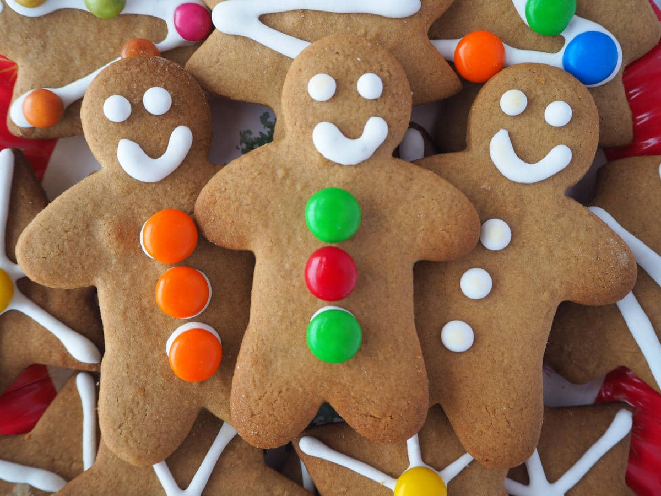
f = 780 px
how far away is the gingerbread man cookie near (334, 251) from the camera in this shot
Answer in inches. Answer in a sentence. The distance from the camera to the gingerbread man cookie near (334, 251) is 7.3in.
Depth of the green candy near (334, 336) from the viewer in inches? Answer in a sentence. From where the picture was taken, the green candy near (334, 336) is about 7.2in away.
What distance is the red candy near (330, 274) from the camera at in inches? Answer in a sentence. Measured from the camera, the red candy near (330, 274) is 7.2in away.
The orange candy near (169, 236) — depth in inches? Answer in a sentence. From where the picture was taken, the orange candy near (169, 236) is about 7.6in away.
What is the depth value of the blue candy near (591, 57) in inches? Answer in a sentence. From where the picture was taken, the blue candy near (591, 57) is about 8.2in away.
